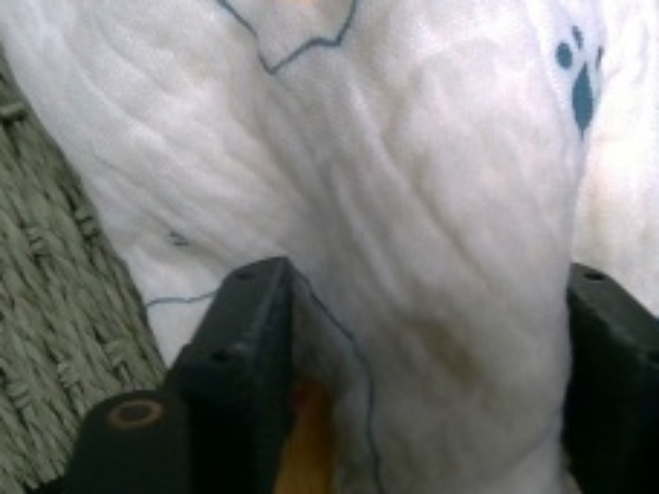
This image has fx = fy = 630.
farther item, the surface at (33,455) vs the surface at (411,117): The surface at (33,455)
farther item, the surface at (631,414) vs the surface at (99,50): The surface at (99,50)
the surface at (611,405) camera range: 7.4 cm
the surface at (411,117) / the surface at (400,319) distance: 2.6 cm
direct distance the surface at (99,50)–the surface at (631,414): 8.5 cm
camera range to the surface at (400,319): 8.2 cm
